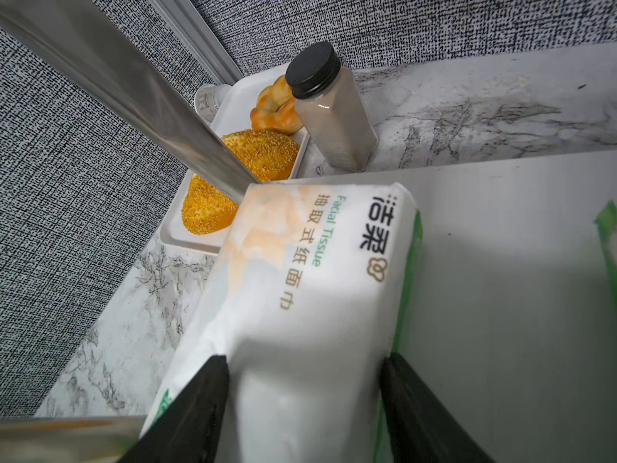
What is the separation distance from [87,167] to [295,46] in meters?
0.38

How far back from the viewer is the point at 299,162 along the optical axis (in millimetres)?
304

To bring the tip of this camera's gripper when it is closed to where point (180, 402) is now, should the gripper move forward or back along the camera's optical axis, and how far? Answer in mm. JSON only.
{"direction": "back", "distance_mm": 24}

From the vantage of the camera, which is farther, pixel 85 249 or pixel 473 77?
pixel 85 249

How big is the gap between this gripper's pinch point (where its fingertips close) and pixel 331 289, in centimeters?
3.0

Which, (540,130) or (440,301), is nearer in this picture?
(440,301)

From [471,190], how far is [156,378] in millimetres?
337

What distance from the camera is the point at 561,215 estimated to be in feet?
0.37

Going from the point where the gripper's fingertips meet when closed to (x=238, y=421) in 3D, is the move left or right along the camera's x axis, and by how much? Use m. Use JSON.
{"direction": "left", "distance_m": 0.022}

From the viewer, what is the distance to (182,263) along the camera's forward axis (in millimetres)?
351

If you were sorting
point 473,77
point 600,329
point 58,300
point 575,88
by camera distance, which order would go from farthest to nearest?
point 58,300 → point 473,77 → point 575,88 → point 600,329

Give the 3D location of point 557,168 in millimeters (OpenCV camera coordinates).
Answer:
(115, -27, 120)

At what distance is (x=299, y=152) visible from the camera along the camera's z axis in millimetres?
301

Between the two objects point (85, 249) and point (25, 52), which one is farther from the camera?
point (85, 249)

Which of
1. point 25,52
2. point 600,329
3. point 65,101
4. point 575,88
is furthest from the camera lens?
point 65,101

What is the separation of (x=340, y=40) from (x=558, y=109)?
26.4 cm

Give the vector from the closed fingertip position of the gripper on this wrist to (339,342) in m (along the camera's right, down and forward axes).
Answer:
(0.011, -0.014, -0.010)

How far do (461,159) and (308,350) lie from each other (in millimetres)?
208

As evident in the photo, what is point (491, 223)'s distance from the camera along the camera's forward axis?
12.5 centimetres

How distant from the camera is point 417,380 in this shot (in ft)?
0.27

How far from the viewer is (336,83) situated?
0.20 metres

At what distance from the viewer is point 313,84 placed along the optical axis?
19.4cm

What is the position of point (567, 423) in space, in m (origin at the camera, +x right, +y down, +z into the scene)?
(0.088, 0.061, 0.091)

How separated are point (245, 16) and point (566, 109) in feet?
1.44

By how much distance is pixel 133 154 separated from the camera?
46.0 centimetres

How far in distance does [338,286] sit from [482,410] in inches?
2.84

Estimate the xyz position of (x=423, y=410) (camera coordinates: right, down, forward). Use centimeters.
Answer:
(3.1, 4.5, 7.1)
